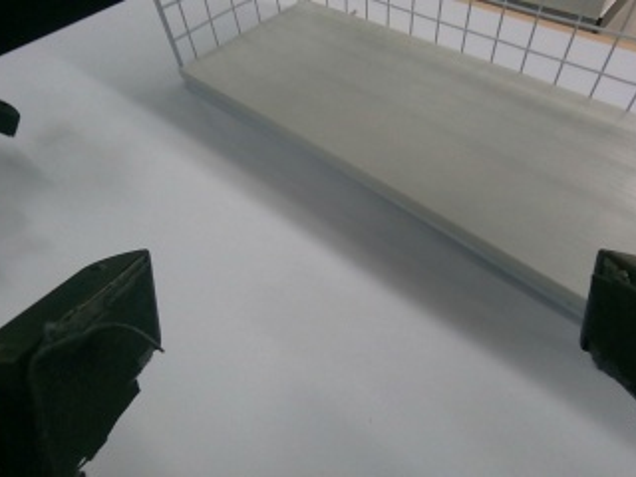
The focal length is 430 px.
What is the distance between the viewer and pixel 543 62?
0.337m

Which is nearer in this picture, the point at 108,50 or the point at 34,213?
the point at 34,213

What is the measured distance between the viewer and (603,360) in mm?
82

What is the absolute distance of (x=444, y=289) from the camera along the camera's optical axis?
232 mm

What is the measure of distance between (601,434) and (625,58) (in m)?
0.302

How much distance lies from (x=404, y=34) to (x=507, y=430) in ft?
1.016

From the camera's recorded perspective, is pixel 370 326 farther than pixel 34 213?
No

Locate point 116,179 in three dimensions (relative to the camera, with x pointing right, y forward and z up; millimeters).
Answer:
(-144, 313, 42)

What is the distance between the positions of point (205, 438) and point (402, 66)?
28.7 cm

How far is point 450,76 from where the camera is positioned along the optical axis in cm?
31.9

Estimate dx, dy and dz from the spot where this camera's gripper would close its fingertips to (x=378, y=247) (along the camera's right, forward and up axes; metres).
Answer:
(0.023, 0.140, 0.001)

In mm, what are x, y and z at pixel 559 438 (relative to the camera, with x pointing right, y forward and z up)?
(105, 183, -87)

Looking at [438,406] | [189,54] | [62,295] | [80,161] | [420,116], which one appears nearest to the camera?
[62,295]

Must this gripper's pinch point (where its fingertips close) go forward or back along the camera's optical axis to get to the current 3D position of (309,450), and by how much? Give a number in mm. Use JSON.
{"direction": "forward", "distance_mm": 79}

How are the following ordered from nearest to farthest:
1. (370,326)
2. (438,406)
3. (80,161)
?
(438,406), (370,326), (80,161)

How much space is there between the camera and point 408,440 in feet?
0.621

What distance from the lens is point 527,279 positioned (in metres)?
0.222

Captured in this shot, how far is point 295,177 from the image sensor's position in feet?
0.963

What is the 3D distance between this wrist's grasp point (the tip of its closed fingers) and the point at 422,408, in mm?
116

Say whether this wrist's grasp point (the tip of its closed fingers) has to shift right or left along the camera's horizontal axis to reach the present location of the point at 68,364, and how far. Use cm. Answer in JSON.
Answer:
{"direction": "left", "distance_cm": 4.8}

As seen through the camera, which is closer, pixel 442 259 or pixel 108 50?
pixel 442 259

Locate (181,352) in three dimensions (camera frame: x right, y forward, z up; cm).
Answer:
(-7.1, 22.7, -6.0)

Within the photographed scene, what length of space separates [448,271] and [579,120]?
0.144 meters

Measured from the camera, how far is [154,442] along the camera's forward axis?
0.200m

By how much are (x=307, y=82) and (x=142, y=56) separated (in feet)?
0.602

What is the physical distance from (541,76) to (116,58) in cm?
37.7

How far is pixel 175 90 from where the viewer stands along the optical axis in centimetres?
37.1
